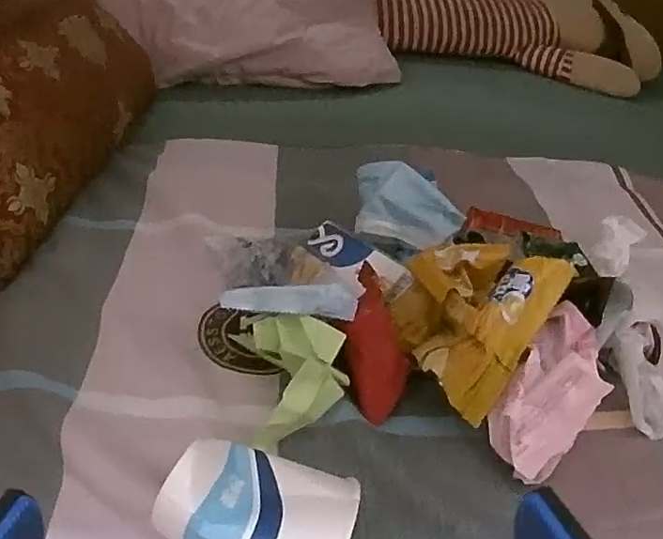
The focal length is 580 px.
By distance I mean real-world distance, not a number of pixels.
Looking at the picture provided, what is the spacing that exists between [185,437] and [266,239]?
0.646ft

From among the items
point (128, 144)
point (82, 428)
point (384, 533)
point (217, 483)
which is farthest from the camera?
point (128, 144)

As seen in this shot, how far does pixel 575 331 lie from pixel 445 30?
0.842 m

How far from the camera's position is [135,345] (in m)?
0.380

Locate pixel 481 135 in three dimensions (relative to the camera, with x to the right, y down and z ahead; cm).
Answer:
(20.0, -18.0, 74.1)

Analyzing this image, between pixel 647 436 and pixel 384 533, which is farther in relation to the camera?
pixel 647 436

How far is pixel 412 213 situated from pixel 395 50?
71.8 centimetres

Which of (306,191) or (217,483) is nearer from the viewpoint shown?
(217,483)

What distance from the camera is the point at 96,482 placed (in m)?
0.287

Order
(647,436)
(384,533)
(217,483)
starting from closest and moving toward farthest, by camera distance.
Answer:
(217,483) → (384,533) → (647,436)

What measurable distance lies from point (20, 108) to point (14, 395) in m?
0.259

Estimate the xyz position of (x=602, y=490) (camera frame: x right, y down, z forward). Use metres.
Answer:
(0.170, 0.130, 0.309)

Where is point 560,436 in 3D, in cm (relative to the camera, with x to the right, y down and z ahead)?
(13.5, 9.3, 30.8)

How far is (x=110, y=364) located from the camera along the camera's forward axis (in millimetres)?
363

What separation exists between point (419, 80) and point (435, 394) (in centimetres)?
68.6

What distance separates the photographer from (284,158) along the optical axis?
2.065 ft

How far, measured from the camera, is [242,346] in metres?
0.388

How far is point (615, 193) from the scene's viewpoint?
0.636 metres

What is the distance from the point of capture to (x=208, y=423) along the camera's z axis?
1.091ft

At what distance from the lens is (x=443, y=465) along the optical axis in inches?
12.65

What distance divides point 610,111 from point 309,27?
539mm

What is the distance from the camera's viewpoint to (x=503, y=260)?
38.0 centimetres

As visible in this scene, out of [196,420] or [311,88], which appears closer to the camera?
[196,420]
